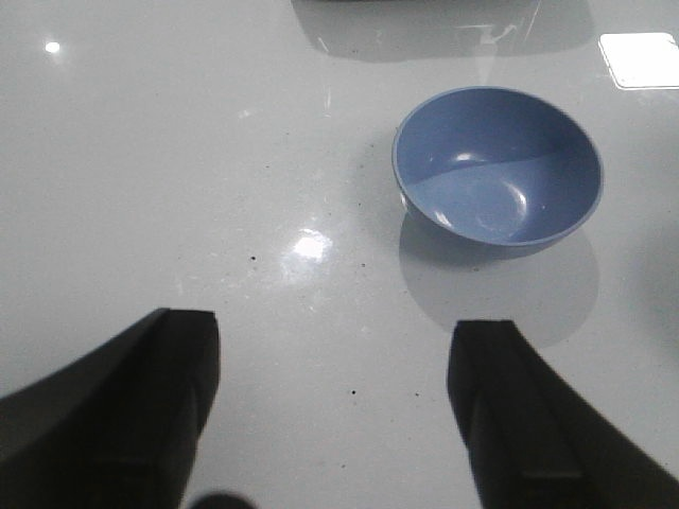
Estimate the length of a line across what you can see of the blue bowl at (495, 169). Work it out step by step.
Physical size ≈ 13.1 cm
Opposite edges: (394, 142), (600, 190)
Apparent size = √((600 - 394)² + (190 - 142)²) = 212 px
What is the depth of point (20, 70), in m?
0.466
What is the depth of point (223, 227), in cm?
37.7
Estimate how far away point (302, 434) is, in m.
0.302
